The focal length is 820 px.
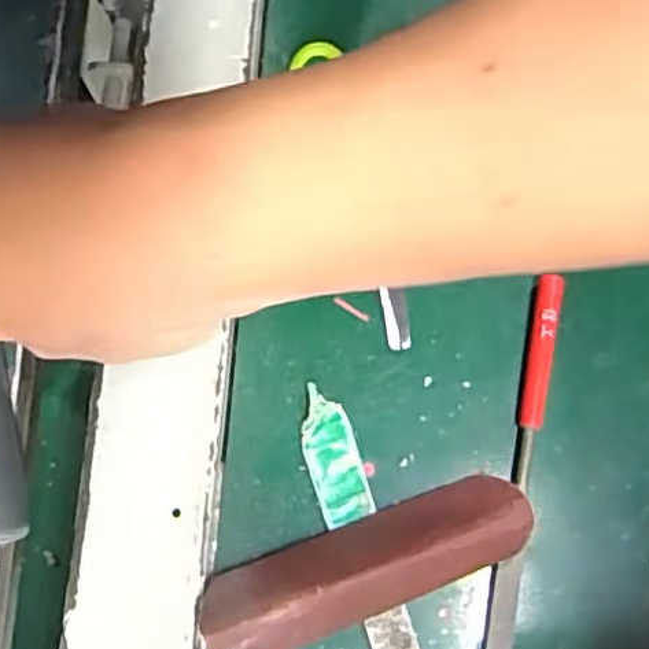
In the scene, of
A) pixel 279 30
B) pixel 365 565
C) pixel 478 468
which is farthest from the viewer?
pixel 279 30

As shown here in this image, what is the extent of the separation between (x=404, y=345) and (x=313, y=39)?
0.443ft

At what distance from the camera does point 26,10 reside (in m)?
0.359

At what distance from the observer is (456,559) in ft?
0.950

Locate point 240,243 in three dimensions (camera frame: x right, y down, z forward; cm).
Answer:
(-1.5, -1.5, 14.8)

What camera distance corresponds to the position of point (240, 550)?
0.306 metres

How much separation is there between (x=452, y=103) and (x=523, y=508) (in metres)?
0.198

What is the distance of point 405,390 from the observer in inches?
12.57

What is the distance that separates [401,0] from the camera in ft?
1.146

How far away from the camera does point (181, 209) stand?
5.83 inches

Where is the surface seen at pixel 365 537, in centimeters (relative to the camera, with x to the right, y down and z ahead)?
(1.4, 7.4, 28.4)

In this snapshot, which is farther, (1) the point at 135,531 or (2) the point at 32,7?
(2) the point at 32,7

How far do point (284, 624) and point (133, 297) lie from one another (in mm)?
154

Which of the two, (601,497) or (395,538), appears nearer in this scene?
(395,538)

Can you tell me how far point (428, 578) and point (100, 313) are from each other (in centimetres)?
17.0

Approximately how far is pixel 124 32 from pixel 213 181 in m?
0.252

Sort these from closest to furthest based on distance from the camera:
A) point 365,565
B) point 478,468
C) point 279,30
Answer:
point 365,565 → point 478,468 → point 279,30

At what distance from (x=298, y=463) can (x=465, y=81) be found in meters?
0.213

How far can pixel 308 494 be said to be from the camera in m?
0.309

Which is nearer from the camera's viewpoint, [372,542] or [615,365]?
[372,542]

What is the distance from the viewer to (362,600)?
0.286 meters

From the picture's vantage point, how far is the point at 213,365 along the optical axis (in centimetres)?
31.3

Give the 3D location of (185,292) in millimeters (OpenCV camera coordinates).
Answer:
(-28, -6, 164)
